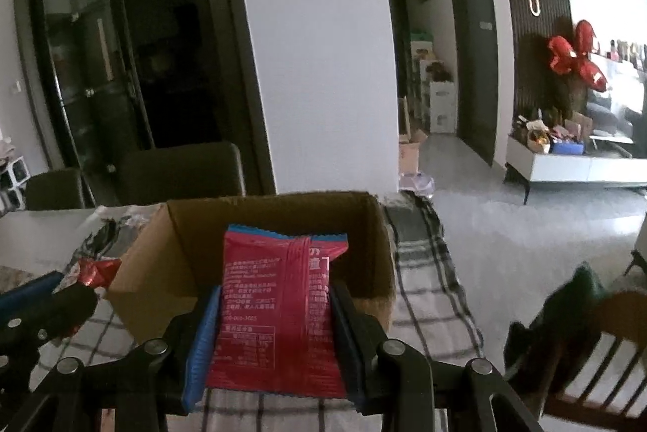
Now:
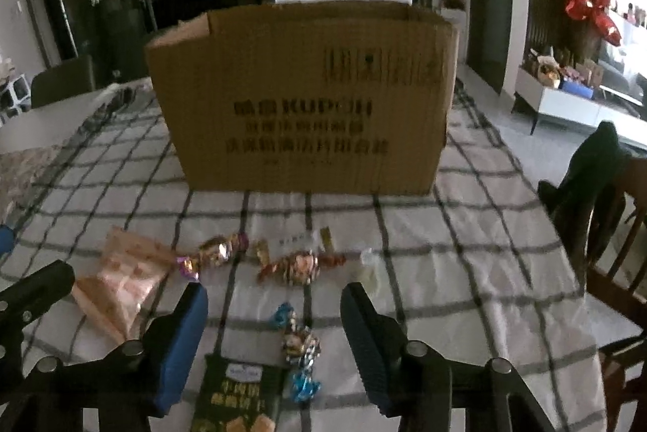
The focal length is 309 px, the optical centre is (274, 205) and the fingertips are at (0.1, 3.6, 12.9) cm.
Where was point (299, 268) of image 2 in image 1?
out of view
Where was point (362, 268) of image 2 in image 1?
out of view
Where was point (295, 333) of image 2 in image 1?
out of view
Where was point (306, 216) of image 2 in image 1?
[257, 417]
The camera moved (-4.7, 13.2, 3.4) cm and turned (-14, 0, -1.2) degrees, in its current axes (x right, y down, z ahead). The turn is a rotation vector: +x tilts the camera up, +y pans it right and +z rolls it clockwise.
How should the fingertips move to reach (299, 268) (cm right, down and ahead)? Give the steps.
Same point in image 1: out of view, so can't triangulate
Depth ≈ 20.3 cm
Right of the camera = (x − centre x) × depth / focal length = (299 − 274) × 20.3 / 309 = 1.6 cm
Down from the camera = (y − centre y) × depth / focal length = (268 − 205) × 20.3 / 309 = 4.1 cm
From the fingertips = (right, down, depth) − fingertips = (1.6, 4.1, 20.3) − (0.1, 3.6, 12.9) = (1.5, 0.5, 7.4) cm
Would the fingertips close on that exact spot? no
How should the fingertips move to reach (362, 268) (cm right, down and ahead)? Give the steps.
Same point in image 1: out of view, so can't triangulate
Depth ≈ 20.3 cm
Right of the camera ≈ 6.1 cm
Down from the camera ≈ 4.3 cm
From the fingertips = (right, down, depth) − fingertips = (6.1, 4.3, 20.3) − (0.1, 3.6, 12.9) = (6.0, 0.7, 7.4) cm
Would the fingertips close on that exact spot? no
